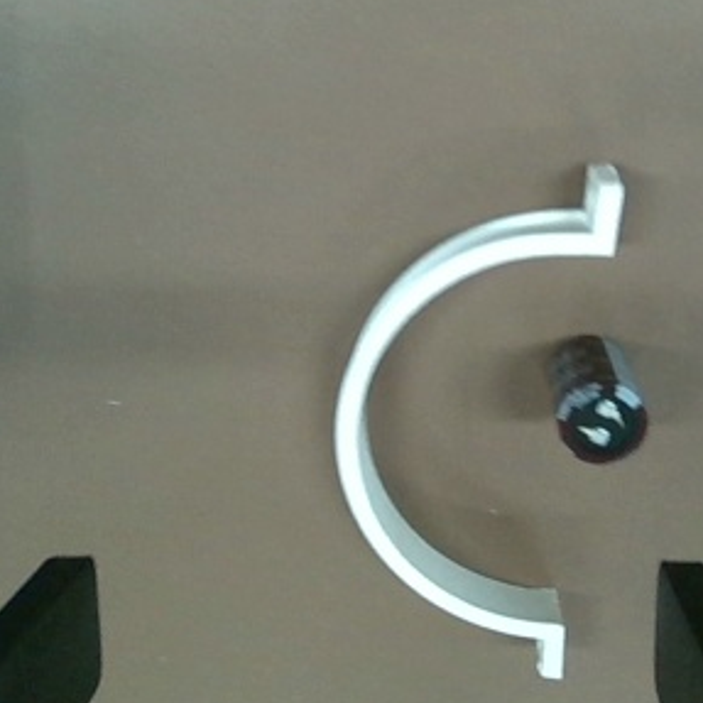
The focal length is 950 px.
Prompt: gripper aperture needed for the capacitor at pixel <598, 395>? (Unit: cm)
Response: 2.8 centimetres

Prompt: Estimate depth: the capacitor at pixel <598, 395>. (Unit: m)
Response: 0.309 metres

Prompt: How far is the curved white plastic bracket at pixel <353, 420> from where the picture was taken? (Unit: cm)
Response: 33.8 centimetres

